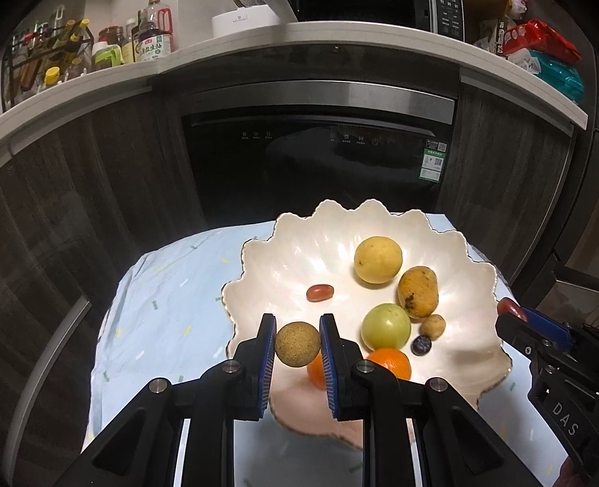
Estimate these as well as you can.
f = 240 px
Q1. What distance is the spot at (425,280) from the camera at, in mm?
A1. About 237 millimeters.

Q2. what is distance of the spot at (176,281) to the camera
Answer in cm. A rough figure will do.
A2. About 29 centimeters.

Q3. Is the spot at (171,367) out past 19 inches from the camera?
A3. No.

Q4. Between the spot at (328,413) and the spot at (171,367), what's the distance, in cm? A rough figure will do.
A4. About 16 centimeters.

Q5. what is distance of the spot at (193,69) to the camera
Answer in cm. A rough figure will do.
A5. About 39 centimeters.

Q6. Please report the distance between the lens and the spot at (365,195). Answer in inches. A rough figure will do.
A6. About 20 inches.

